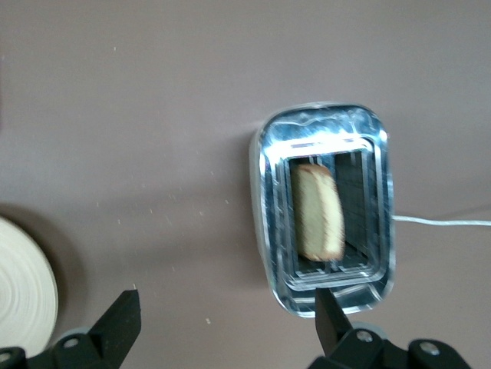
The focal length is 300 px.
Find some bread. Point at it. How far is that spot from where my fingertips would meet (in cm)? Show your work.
Where the fingertips would meet: pixel (227, 294), depth ≈ 16.4 cm
Bread: pixel (319, 221), depth ≈ 32.5 cm
Ahead = object depth - fingertip depth = 32.5 - 16.4 = 16.1 cm
Right of the fingertips ≈ 9.0 cm
Down from the fingertips ≈ -2.1 cm
Total distance = √(ahead² + right² + down²) = √(16.1² + 9.0² + (-2.1)²) = 18.6 cm
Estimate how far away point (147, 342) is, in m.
0.525
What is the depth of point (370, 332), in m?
0.104
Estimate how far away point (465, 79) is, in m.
0.513
